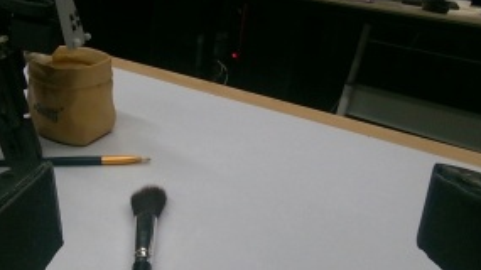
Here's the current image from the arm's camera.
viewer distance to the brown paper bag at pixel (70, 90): 32.4 cm
